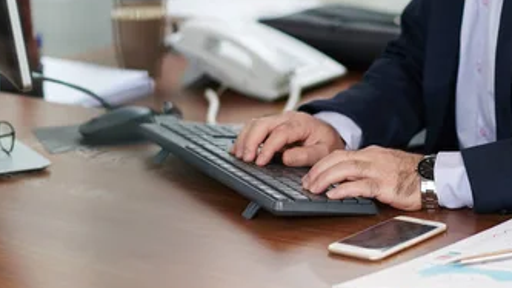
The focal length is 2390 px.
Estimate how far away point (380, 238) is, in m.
3.112
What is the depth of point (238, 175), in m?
3.324
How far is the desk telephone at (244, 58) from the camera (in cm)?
401.8
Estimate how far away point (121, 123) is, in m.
3.573
